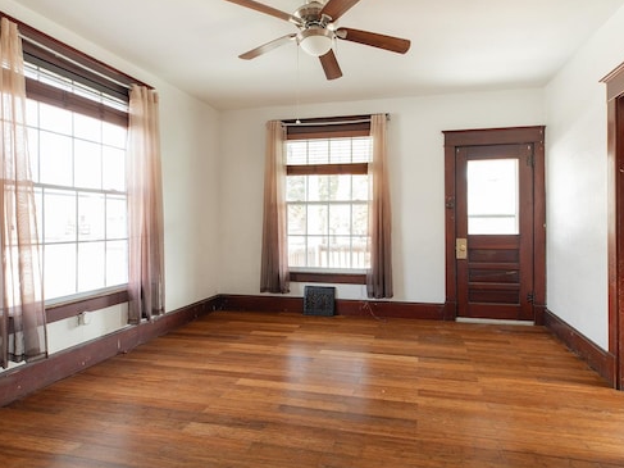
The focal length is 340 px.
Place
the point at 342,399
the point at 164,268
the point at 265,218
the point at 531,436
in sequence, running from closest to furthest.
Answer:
1. the point at 531,436
2. the point at 342,399
3. the point at 164,268
4. the point at 265,218

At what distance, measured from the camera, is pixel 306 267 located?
457 centimetres

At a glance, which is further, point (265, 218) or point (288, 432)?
point (265, 218)

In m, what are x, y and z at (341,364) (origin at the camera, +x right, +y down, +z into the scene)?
(0.26, 1.08, 2.89)

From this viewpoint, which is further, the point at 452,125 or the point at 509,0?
the point at 452,125

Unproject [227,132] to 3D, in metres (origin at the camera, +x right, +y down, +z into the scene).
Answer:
(-1.15, -1.40, 4.80)

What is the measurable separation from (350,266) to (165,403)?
2576 mm

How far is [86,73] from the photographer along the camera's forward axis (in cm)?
295

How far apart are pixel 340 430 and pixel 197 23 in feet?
9.66

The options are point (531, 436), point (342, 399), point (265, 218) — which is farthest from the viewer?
point (265, 218)

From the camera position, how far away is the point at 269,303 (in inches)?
183

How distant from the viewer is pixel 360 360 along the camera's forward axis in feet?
9.69

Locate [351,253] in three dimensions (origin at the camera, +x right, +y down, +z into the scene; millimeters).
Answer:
(525, 243, 4406)

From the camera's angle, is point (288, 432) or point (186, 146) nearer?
point (288, 432)

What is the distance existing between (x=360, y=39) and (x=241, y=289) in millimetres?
3546

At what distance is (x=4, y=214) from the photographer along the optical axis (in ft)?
7.57

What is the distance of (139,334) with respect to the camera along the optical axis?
353cm

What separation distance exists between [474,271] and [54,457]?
3.87 metres

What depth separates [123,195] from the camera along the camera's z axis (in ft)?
11.2

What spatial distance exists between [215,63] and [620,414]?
4.12 meters

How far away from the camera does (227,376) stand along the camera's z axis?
2776 mm

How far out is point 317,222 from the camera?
4.51 m

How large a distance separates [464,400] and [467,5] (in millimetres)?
2678
